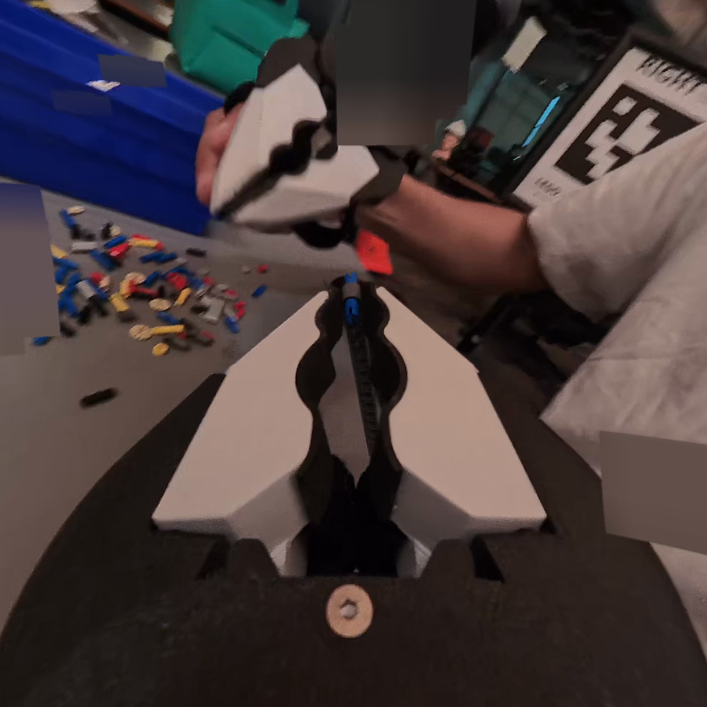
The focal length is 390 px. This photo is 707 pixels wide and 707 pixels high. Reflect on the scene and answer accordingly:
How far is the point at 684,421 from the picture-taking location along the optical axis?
10.39 inches

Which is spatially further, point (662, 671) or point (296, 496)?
point (296, 496)

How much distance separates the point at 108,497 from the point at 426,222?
1.171ft

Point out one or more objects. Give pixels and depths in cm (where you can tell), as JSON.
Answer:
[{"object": "blue pin", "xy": [350, 307], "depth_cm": 13.6}, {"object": "long black beam", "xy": [364, 382]}]

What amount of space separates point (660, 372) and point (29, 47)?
2.223 ft

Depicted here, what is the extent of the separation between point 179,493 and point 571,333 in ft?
7.446

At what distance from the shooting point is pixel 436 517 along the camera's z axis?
0.222ft

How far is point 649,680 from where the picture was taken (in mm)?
47

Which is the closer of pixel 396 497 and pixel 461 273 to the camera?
pixel 396 497

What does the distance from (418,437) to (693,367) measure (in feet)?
0.948

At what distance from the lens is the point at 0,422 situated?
0.186 m

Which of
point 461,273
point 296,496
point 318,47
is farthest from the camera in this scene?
point 461,273

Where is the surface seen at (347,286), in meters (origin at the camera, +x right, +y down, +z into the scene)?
(-0.002, -0.024, 0.139)

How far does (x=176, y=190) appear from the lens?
14.31 inches

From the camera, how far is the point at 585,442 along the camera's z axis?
0.330m

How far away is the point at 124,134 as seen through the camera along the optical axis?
1.056 ft

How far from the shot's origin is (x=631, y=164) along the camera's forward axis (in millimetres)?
347

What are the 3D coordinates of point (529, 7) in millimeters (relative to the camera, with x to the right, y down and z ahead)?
(2173, -4267, 4634)
